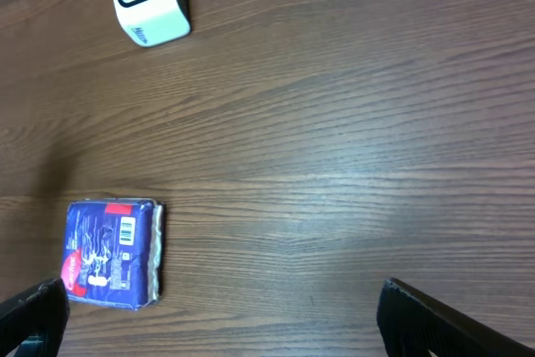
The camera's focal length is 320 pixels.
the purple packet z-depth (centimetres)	39.7
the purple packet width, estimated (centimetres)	13.2
